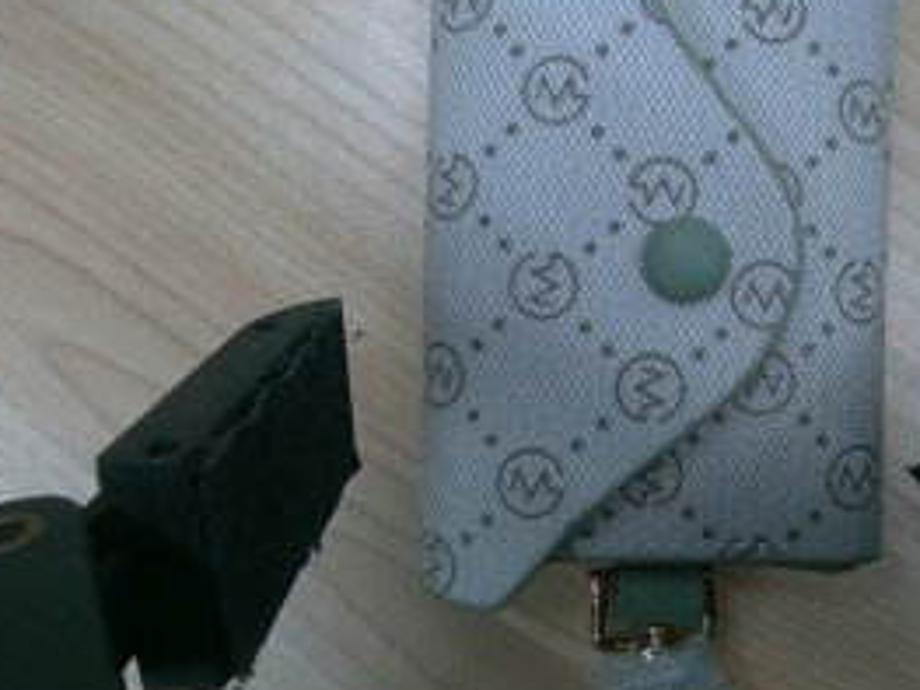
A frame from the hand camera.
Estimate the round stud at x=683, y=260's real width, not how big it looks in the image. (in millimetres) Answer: I'd put it at 11 mm.
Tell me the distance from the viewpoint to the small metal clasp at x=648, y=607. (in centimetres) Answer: It's roughly 10.9 cm from the lens.
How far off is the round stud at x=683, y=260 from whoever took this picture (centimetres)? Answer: 9.2 cm or so.
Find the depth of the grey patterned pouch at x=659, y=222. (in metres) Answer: The camera is 0.094 m from the grey patterned pouch at x=659, y=222.
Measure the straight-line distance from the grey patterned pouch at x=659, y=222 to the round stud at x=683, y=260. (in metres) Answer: Just about 0.006 m.
